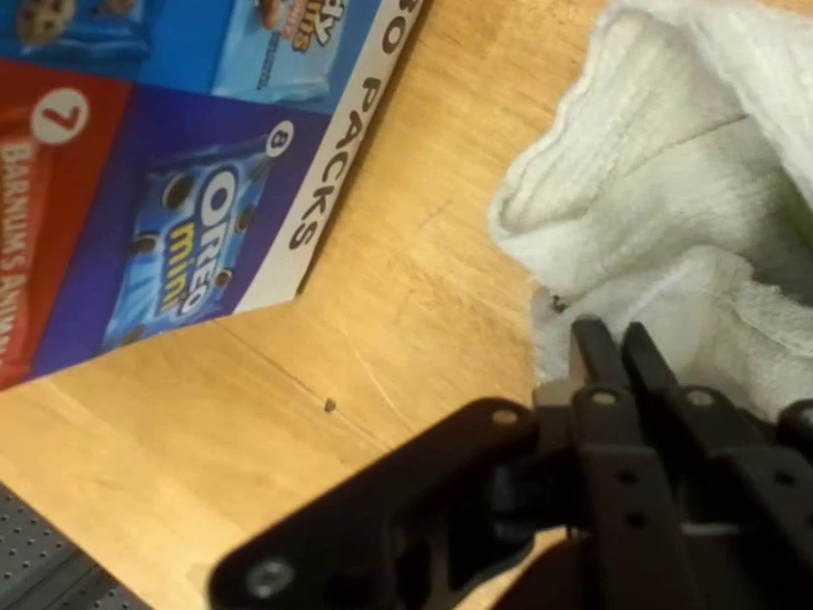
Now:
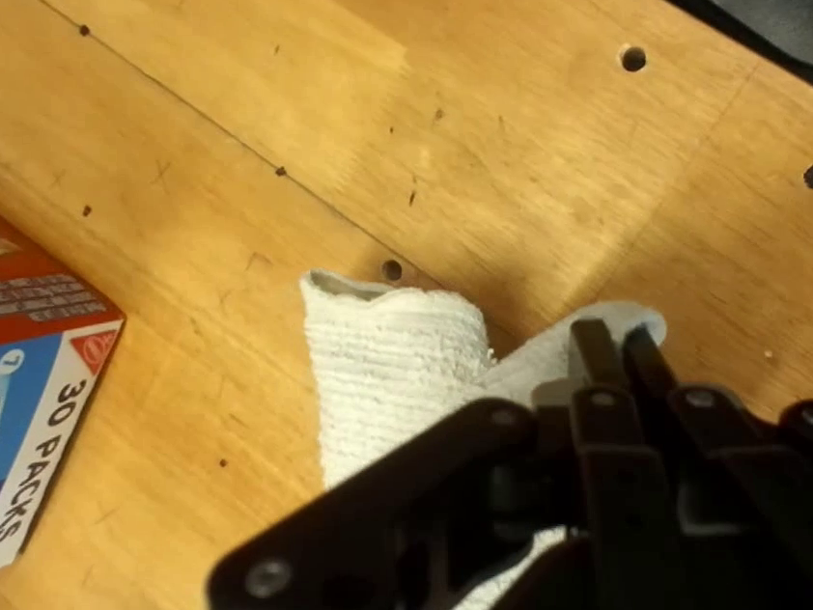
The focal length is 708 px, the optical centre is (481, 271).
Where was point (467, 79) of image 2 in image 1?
out of view
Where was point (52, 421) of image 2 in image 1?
[386, 39]
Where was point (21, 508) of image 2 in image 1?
[324, 197]
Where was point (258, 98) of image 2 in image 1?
out of view
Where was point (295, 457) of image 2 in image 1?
hidden
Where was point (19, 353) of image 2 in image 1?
out of view
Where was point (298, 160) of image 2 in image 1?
out of view
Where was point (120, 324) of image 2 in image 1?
out of view
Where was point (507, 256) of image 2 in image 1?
out of view
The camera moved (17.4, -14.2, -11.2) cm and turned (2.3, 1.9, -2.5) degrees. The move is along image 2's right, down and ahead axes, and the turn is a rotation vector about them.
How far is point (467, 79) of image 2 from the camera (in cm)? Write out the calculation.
Same point in image 1: out of view, so can't triangulate
Depth ≈ 29.4 cm
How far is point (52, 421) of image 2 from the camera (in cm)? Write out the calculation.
Same point in image 1: (386, 39)
Lens distortion: small
Without the rotation = (386, 39) rotated by (-2.3, -1.9, 2.5) degrees = (373, 65)
Parallax in y = 65 − 421 = -356 px
Pixels from centre = 65 − 271 = -206 px
Depth = (focal length × move down − pixels from centre × move ahead) ÷ parallax = (708 × (-14.2) − (-206) × (-11.2)) ÷ (-356) = (-10053.6 − 2307.2) ÷ (-356) = -12360.8 ÷ (-356) = 34.7 cm
